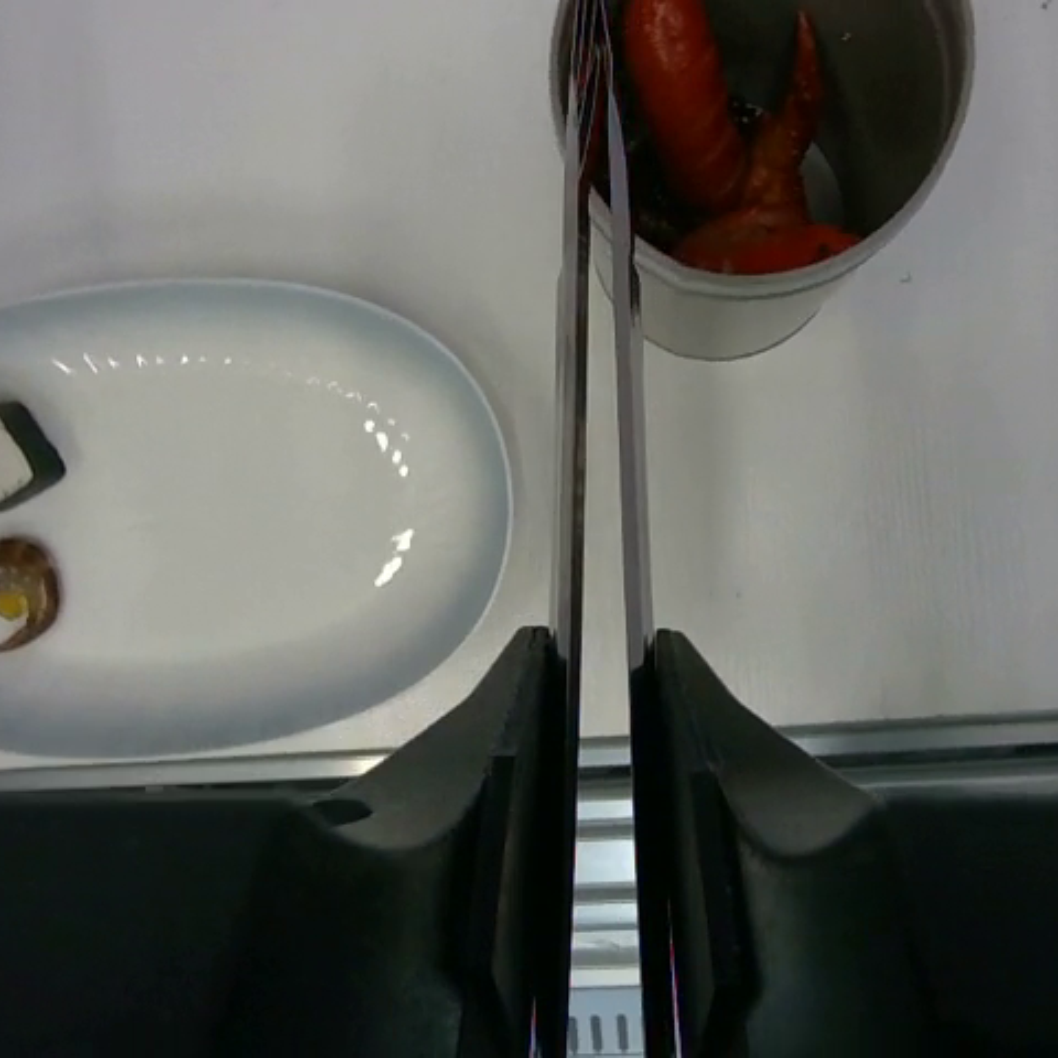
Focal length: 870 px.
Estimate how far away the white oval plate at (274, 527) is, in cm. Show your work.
True size ≈ 19.2 cm
Edge pixels: (204, 281), (204, 750)
Size in pixels = 750 - 281 = 469 px
Distance = focal length * true size / size in pixels = 870 * 19.2 / 469 = 35.6 cm
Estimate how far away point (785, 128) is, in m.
0.302
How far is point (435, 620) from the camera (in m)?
0.357
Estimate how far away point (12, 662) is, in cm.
37.9
